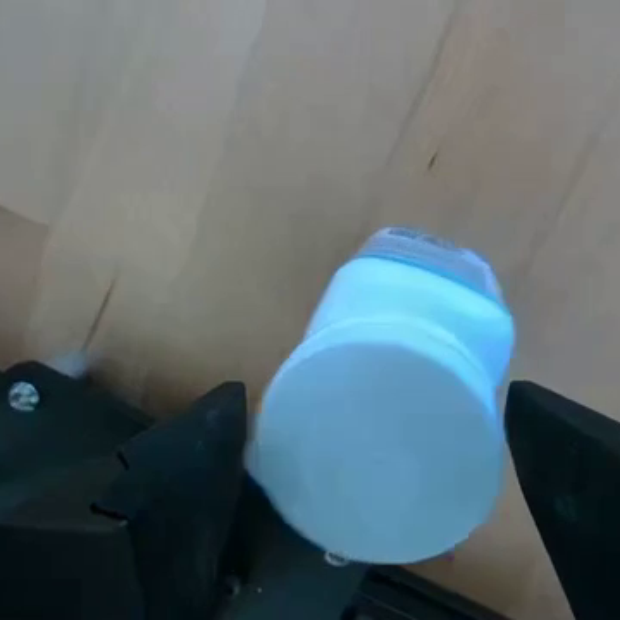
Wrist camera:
Fingertips to the white bottle located at 376,455: how far? Report lengths in millimeters.

20 millimetres

